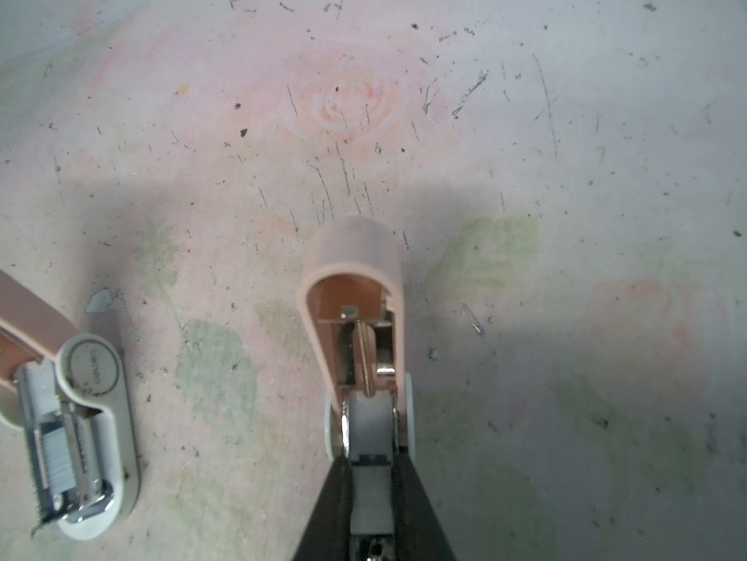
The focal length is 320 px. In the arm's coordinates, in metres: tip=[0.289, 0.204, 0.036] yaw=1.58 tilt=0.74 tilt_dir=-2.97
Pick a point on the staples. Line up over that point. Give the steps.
Staples: pixel (55, 451)
Going straight down, the gripper lands at: (364, 472)
Offset right in the picture ≈ -0.111 m
Offset up in the picture ≈ 0.002 m
Picture right, in the arm's axes = (cos(yaw), sin(yaw)) = (cos(1.58), sin(1.58)) = (-0.009, 1.000)
Picture up, in the arm's axes = (-sin(yaw), cos(yaw)) = (-1.000, -0.009)
Move = offset right × picture right + offset up × picture up = -0.111 × (-0.009, 1.000) + 0.002 × (-1.000, -0.009) = (-0.001, -0.111) m
New position = tip + move = (0.289, 0.204) + (-0.001, -0.111) = (0.288, 0.093) m
Distance to move = √((-0.001)² + (-0.111)²) = 0.111 m
Lined up before the move (within 0.02 m)? 0.111 ≥ 0.02, so no
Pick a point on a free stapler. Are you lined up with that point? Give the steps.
Free stapler: pixel (74, 423)
Going straight down, the gripper lands at: (364, 472)
Offset right in the picture ≈ -0.105 m
Offset up in the picture ≈ 0.010 m
Picture right, in the arm's axes = (cos(yaw), sin(yaw)) = (cos(1.58), sin(1.58)) = (-0.009, 1.000)
Picture up, in the arm's axes = (-sin(yaw), cos(yaw)) = (-1.000, -0.009)
Move = offset right × picture right + offset up × picture up = -0.105 × (-0.009, 1.000) + 0.010 × (-1.000, -0.009) = (-0.009, -0.105) m
New position = tip + move = (0.289, 0.204) + (-0.009, -0.105) = (0.280, 0.099) m
Distance to move = √((-0.009)² + (-0.105)²) = 0.105 m
Lined up (within 0.02 m)? 0.105 ≥ 0.02, so no
